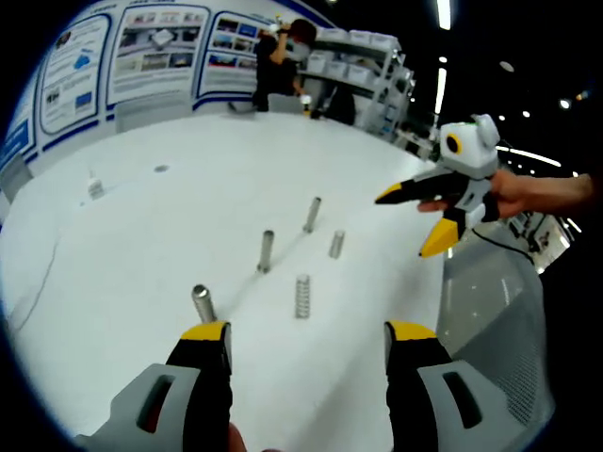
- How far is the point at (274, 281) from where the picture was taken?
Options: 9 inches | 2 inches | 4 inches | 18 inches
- 9 inches
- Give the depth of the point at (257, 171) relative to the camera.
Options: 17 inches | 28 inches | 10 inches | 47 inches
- 17 inches
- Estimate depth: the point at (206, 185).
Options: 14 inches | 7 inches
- 14 inches
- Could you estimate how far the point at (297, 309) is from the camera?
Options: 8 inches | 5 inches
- 8 inches
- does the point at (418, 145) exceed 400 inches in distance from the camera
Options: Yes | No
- No
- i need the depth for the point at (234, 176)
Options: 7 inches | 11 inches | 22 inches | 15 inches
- 15 inches
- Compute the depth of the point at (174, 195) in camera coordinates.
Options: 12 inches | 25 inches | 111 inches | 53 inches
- 12 inches
